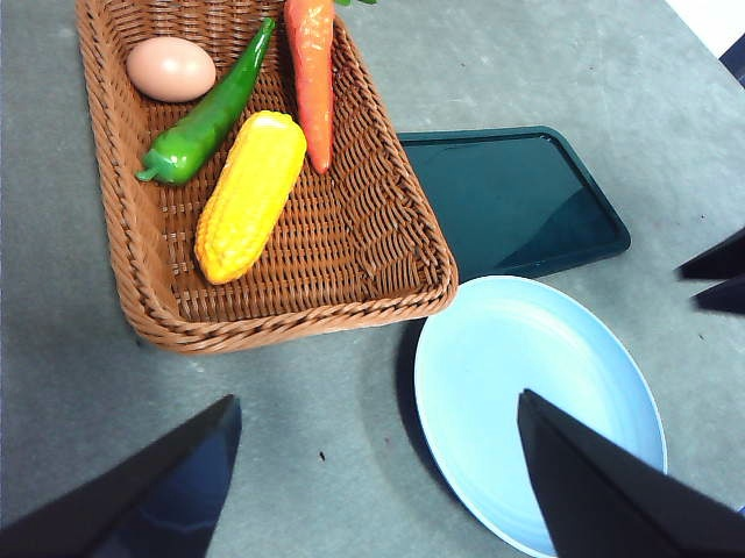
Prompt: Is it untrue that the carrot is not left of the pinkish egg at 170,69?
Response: no

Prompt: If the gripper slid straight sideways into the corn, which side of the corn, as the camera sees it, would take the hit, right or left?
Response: right

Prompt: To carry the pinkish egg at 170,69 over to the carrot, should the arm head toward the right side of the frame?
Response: yes

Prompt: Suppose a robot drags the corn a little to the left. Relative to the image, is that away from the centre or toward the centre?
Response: away from the centre

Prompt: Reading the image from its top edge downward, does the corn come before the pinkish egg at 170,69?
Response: no

